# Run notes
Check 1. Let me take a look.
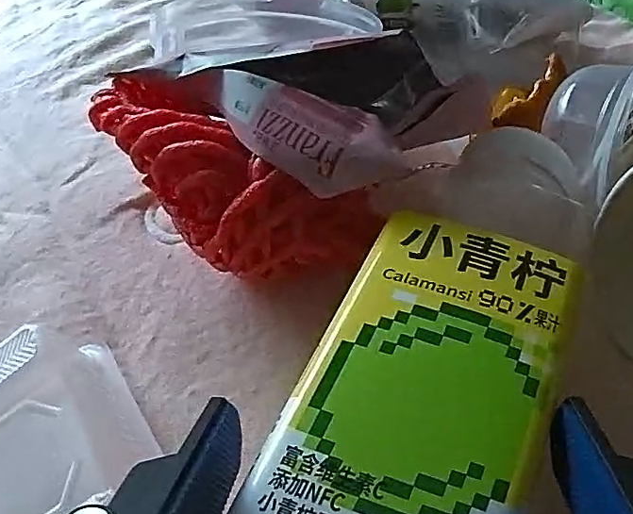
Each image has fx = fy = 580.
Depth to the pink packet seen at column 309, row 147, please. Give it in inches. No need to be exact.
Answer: About 6 in
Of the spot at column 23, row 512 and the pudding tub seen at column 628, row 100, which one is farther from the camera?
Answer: The pudding tub seen at column 628, row 100
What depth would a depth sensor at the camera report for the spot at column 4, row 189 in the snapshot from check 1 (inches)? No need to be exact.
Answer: About 9 in
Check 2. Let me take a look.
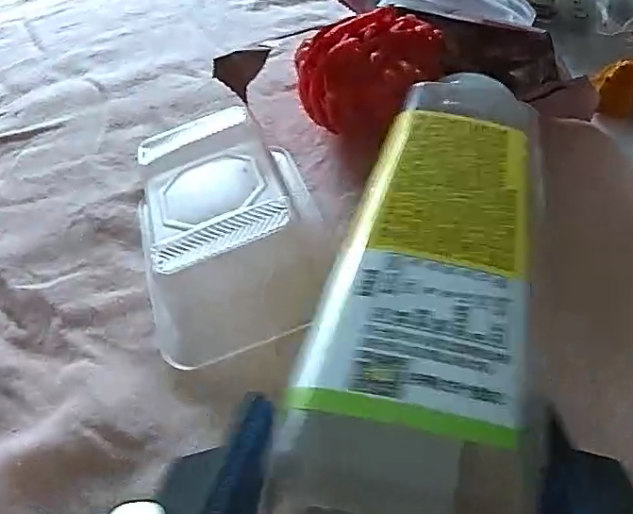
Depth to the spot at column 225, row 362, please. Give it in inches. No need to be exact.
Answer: About 6 in
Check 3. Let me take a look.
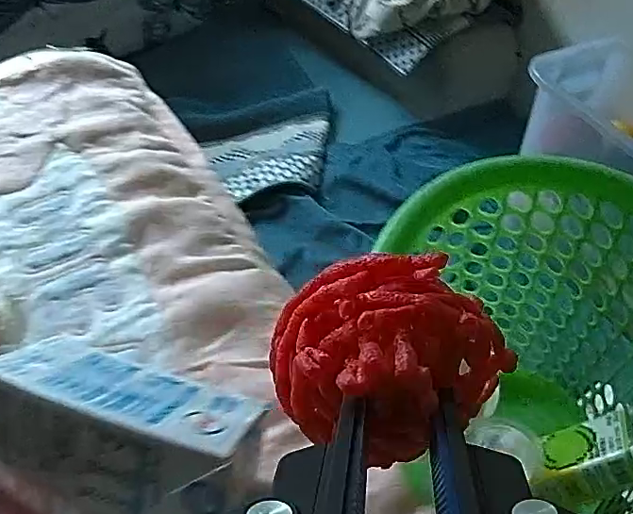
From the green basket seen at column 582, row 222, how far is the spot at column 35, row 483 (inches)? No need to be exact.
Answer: About 15 in
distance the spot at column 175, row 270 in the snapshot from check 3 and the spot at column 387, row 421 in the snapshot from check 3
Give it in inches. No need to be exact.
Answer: About 9 in
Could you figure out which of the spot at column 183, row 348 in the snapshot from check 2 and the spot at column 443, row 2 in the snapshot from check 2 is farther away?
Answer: The spot at column 443, row 2 in the snapshot from check 2
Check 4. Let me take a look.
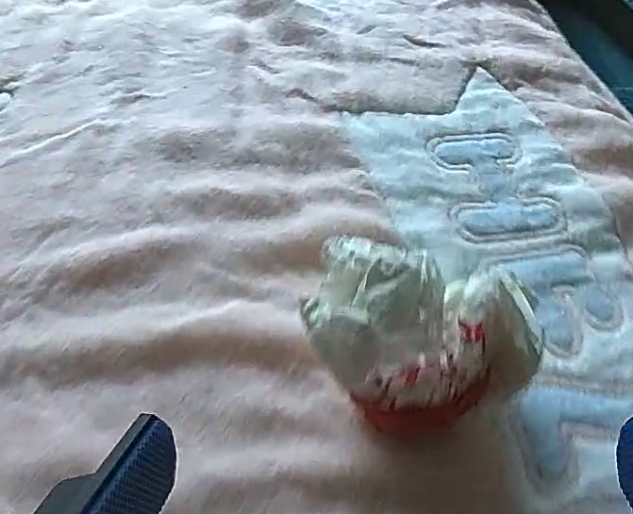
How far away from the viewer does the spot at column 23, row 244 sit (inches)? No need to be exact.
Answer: About 8 in
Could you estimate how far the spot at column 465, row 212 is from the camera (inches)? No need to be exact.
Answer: About 9 in
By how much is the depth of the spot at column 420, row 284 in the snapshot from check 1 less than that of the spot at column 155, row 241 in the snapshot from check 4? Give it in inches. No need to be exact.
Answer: 3 in
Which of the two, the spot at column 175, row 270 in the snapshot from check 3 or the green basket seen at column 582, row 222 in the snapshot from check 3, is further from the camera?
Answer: The green basket seen at column 582, row 222 in the snapshot from check 3
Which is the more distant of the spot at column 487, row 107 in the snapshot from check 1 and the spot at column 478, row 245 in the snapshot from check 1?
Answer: The spot at column 487, row 107 in the snapshot from check 1
